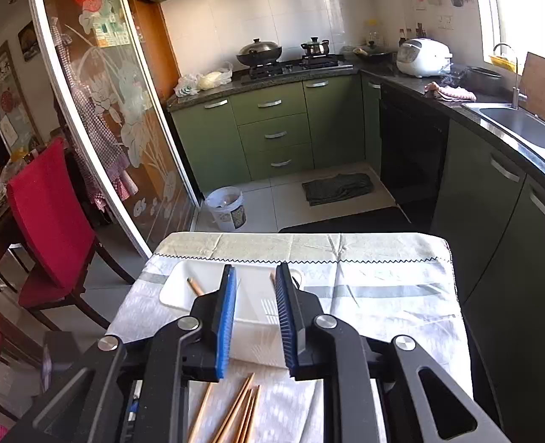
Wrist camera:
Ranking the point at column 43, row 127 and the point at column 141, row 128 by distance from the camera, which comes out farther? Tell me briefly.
The point at column 43, row 127 is further.
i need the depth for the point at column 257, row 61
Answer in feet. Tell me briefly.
Close to 5.0 feet.
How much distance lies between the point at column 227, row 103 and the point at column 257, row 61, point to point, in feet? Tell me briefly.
Close to 1.3 feet.
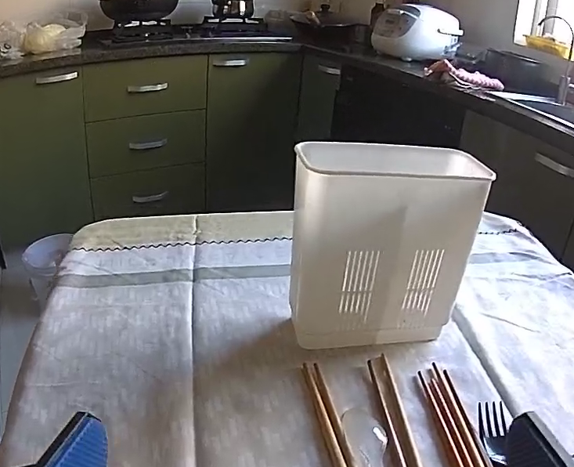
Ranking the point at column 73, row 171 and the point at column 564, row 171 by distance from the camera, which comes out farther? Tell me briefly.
The point at column 73, row 171 is further.
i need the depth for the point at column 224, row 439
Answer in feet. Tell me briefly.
Close to 1.0 feet.
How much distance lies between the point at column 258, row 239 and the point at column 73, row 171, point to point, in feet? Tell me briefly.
Close to 4.6 feet.
